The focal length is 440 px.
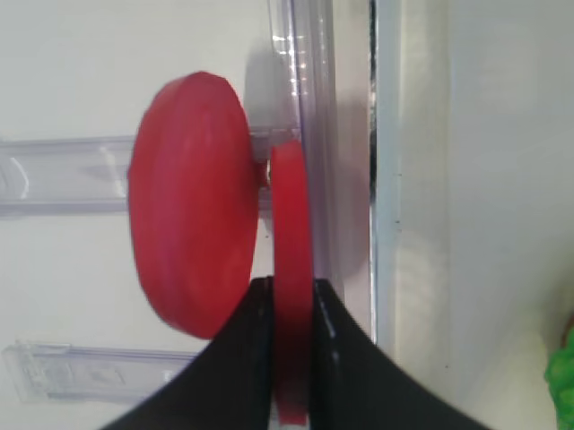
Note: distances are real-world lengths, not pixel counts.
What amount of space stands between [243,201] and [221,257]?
0.094ft

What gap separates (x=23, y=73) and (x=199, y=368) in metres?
0.17

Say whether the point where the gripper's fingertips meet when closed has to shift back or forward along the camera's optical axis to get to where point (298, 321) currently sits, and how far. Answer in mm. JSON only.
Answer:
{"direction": "back", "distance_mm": 26}

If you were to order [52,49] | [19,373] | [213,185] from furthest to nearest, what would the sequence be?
[19,373] → [52,49] → [213,185]

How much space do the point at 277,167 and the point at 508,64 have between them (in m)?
0.10

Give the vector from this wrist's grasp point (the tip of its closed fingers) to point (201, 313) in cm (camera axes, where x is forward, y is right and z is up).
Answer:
(-0.1, -2.5, -0.5)

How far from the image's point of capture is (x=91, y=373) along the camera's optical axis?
0.805ft

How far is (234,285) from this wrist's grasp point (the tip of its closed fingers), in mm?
31

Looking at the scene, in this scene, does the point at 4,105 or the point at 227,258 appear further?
the point at 4,105

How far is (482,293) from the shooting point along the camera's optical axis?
0.601 ft

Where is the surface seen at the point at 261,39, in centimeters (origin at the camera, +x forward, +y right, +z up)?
(16.3, -1.0, 5.8)

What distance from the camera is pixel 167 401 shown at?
65mm

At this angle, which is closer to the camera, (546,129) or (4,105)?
(546,129)

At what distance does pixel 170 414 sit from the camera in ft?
0.20

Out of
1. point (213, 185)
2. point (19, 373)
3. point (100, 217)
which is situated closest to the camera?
point (213, 185)

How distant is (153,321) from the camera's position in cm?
22.4

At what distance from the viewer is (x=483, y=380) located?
199 millimetres

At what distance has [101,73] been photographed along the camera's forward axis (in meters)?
0.18

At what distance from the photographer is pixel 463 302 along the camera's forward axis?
0.612ft

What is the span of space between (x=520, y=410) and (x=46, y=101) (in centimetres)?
25.1

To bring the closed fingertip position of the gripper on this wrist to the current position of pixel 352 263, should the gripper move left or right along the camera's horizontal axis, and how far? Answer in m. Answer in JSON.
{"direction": "right", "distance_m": 0.027}

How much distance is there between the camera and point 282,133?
175 millimetres

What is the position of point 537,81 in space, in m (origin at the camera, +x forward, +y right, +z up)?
(0.150, 0.084, 0.039)

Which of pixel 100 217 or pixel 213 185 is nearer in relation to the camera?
pixel 213 185

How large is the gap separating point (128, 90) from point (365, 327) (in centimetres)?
14.5

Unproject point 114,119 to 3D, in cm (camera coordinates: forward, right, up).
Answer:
(18.7, -7.4, 3.2)

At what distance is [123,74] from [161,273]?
0.11 meters
